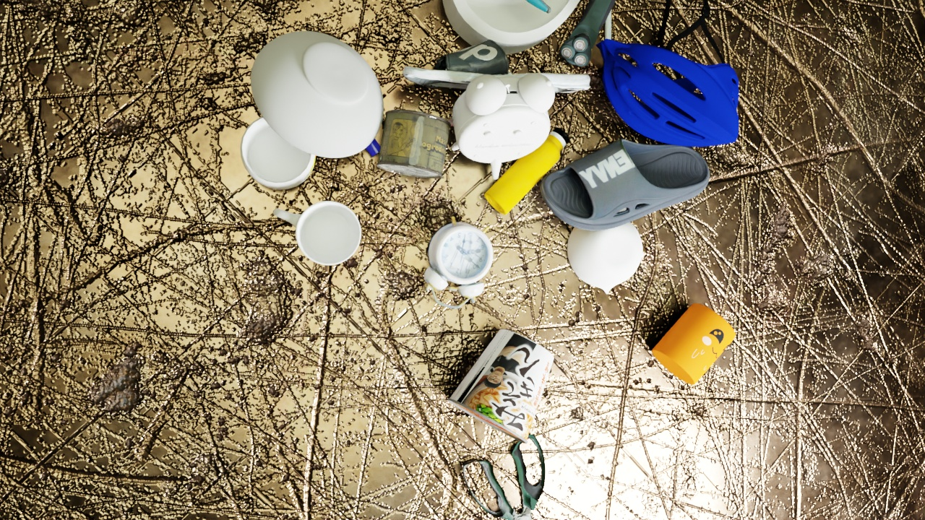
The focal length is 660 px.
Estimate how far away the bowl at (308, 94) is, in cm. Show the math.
Endpoints: (252, 94), (382, 94)
Actual span ≈ 16.5 cm
Span in pixels = 382 − 252 = 130 px
Distance from the camera = focal length × actual span ÷ span in pixels = 660 × 16.5 ÷ 130 = 83.8 cm
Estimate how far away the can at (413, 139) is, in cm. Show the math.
Endpoints: (382, 134), (448, 145)
Actual span ≈ 9.0 cm
Span in pixels = √((448 − 382)² + (145 − 134)²) = 67 px
Distance from the camera = focal length × actual span ÷ span in pixels = 660 × 9.0 ÷ 67 = 88.7 cm
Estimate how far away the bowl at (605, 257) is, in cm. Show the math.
Endpoints: (567, 254), (644, 254)
Actual span ≈ 11.3 cm
Span in pixels = 644 − 567 = 77 px
Distance from the camera = focal length × actual span ÷ span in pixels = 660 × 11.3 ÷ 77 = 96.9 cm
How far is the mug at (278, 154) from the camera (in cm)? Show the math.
Endpoints: (243, 135), (306, 179)
Actual span ≈ 10.0 cm
Span in pixels = √((306 − 243)² + (179 − 135)²) = 77 px
Distance from the camera = focal length × actual span ÷ span in pixels = 660 × 10.0 ÷ 77 = 85.7 cm
